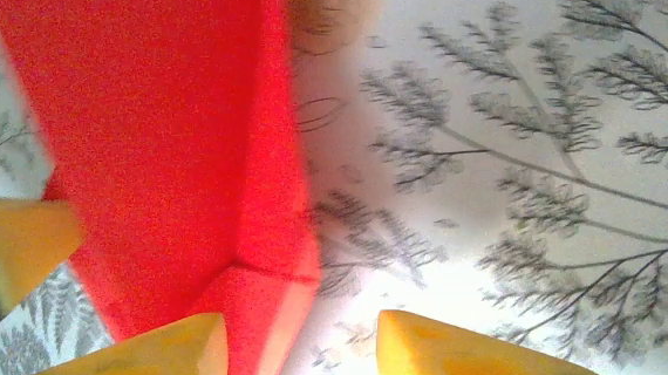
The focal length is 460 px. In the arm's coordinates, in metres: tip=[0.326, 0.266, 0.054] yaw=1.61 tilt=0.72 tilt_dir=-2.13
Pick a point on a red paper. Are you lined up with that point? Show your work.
Red paper: pixel (148, 58)
Spot straight below the gripper: (389, 280)
Gap right in the image ≈ -0.054 m
Gap up in the image ≈ 0.062 m
Image right, in the arm's axes = (cos(yaw), sin(yaw)) = (cos(1.61), sin(1.61)) = (-0.039, 0.999)
Image up, in the arm's axes = (-sin(yaw), cos(yaw)) = (-0.999, -0.039)
Move = gap right · image right + gap up · image up = -0.054 · (-0.039, 0.999) + 0.062 · (-0.999, -0.039) = (-0.060, -0.056) m
Target = tip + move = (0.326, 0.266) + (-0.060, -0.056) = (0.266, 0.210) m
Distance to move = √((-0.060)² + (-0.056)²) = 0.082 m
Lined up (within 0.02 m)? 0.082 ≥ 0.02, so no
